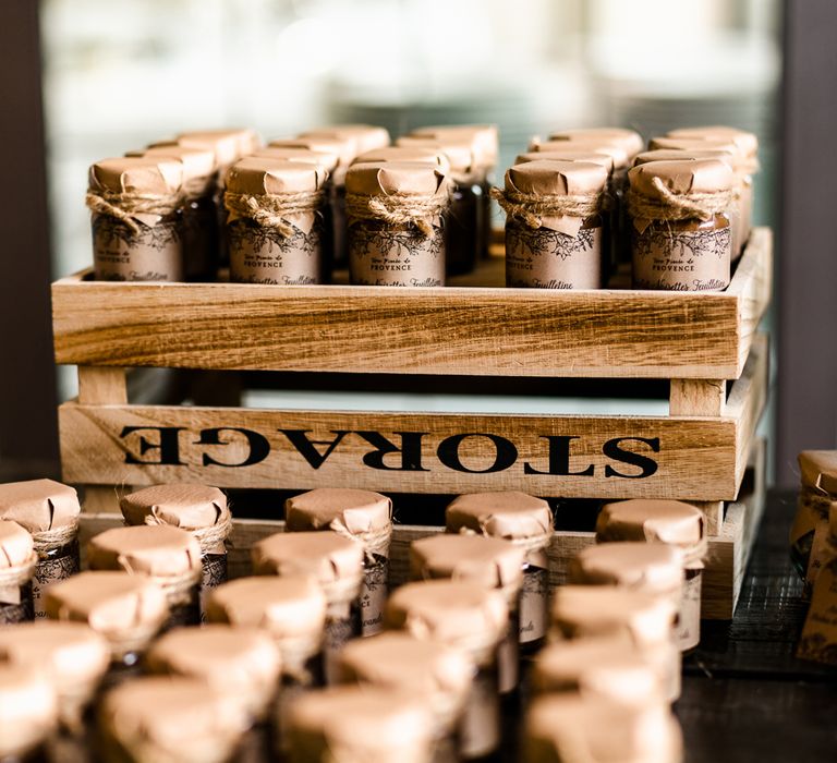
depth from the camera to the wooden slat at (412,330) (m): 0.99
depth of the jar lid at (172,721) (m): 0.73
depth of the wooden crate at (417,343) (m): 0.99
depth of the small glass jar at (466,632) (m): 0.80
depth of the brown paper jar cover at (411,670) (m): 0.75
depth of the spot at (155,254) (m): 1.02
